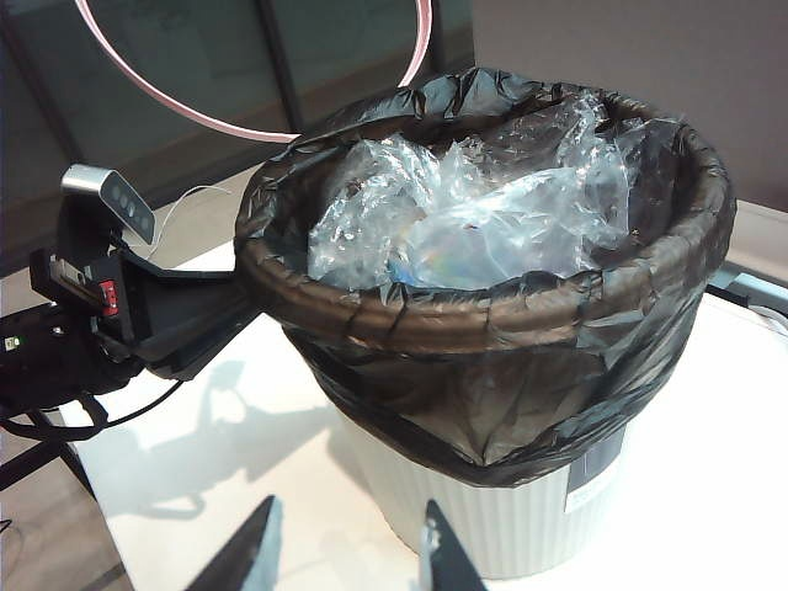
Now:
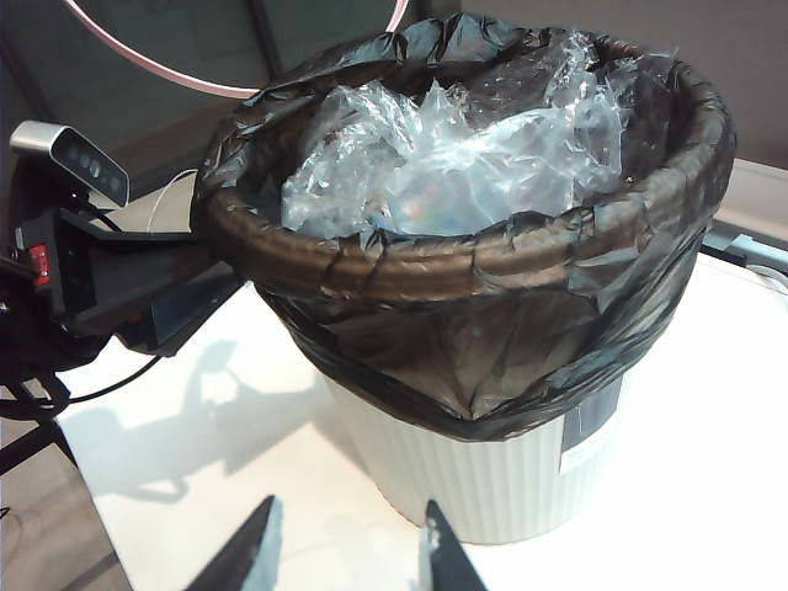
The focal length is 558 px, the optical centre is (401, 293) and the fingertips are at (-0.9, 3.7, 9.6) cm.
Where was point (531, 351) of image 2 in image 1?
[542, 401]
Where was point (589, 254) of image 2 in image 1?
[597, 315]
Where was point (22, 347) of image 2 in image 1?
[69, 371]
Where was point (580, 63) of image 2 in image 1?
[590, 125]
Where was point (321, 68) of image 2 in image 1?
[345, 124]
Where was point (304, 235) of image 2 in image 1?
[329, 286]
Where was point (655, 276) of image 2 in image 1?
[659, 335]
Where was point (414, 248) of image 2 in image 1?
[432, 303]
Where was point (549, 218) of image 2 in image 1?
[560, 280]
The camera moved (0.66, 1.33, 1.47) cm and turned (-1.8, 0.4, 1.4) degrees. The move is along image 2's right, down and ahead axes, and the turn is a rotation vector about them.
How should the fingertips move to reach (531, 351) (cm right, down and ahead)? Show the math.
In image 1: (542, 401)
Lens distortion: small
With the camera's turn undone = (542, 401) rotated by (1.8, -0.4, -1.4) degrees = (539, 379)
Shift in y = 379 − 351 = 28 px
Pixels from centre = 379 − 293 = 86 px
Depth = (focal length × move down − pixels from centre × move ahead) ÷ shift = (558 × 1.33 − 86 × 1.47) ÷ 28 = (742.14 − 126.42) ÷ 28 = 615.72 ÷ 28 = 22.0 cm
Right of the camera = (x − centre x) × depth ÷ focal length = (531 − 401) × 22.0 ÷ 558 = 5.1 cm
Down from the camera = (y − centre y) × depth ÷ focal length = (351 − 293) × 22.0 ÷ 558 = 2.3 cm
Offset = (right, down, depth) − fingertips = (5.1, 2.3, 22.0) − (-0.9, 3.7, 9.6) = (6.0, -1.4, 12.4) cm
Between the fingers? no
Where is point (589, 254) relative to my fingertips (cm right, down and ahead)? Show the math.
In image 1: (597, 315)
Lens distortion: small
With the camera's turn undone = (597, 315) rotated by (1.8, -0.4, -1.4) degrees = (593, 293)
Shift in y = 293 − 254 = 39 px
Pixels from centre = 293 − 293 = 0 px
Depth = (focal length × move down − pixels from centre × move ahead) ÷ shift = (558 × 1.33 − 0 × 1.47) ÷ 39 = (742.14 − 0) ÷ 39 = 742.14 ÷ 39 = 19.0 cm
Right of the camera = (x − centre x) × depth ÷ focal length = (589 − 401) × 19.0 ÷ 558 = 6.4 cm
Down from the camera = (y − centre y) × depth ÷ focal length = (254 − 293) × 19.0 ÷ 558 = -1.3 cm
Offset = (right, down, depth) − fingertips = (6.4, -1.3, 19.0) − (-0.9, 3.7, 9.6) = (7.3, -5.0, 9.4) cm
Between the fingers? no
